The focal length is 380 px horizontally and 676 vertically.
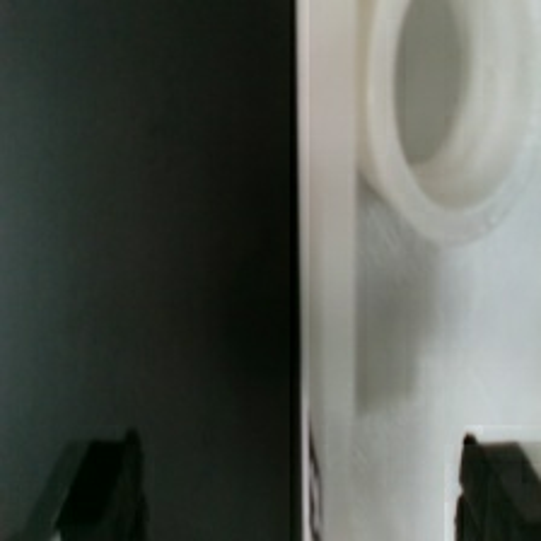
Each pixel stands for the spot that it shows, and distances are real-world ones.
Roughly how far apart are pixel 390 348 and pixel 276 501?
0.135 ft

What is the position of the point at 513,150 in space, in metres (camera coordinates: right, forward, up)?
(0.045, 0.072, 0.012)

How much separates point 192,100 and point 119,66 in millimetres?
17

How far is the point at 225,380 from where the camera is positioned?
0.344 feet

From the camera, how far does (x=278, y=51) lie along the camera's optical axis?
9.3 centimetres

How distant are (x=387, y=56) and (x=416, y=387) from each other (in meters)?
0.061

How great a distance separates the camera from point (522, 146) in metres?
0.071

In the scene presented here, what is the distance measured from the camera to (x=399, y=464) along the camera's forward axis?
0.111 m

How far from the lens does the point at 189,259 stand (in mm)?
99

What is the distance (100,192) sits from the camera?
0.095m

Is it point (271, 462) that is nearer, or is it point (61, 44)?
point (61, 44)

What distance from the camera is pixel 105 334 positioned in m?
0.101

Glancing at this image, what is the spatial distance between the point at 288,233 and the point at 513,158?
50 millimetres

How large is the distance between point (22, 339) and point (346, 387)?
83mm

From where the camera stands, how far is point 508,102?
76 millimetres

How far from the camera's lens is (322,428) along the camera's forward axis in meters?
0.075

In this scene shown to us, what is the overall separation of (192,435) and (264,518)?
2.6 cm

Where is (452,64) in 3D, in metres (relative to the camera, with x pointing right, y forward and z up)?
(0.044, 0.094, 0.028)

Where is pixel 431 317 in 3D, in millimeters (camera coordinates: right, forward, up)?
(43, 105, -8)
